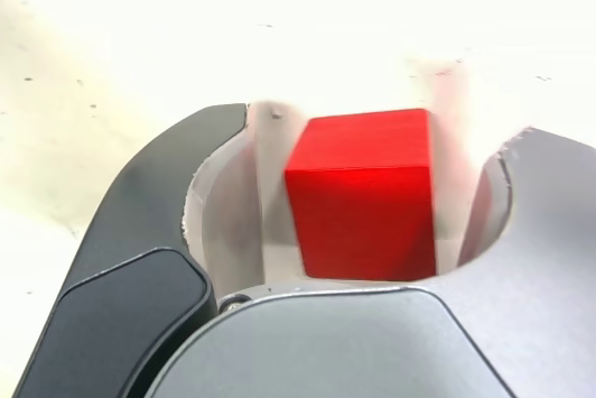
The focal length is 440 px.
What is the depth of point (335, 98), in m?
0.152
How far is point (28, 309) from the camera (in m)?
0.290
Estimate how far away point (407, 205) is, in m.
0.116
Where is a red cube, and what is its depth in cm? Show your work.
Location: (357, 173)
Edges: (290, 202), (431, 194)
Apparent size = sqrt((431 - 290)**2 + (202 - 194)**2) = 141 px
Actual size ~ 3.8 cm
Depth = focal length * actual size / apparent size = 440 * 3.8 / 141 = 11.9 cm
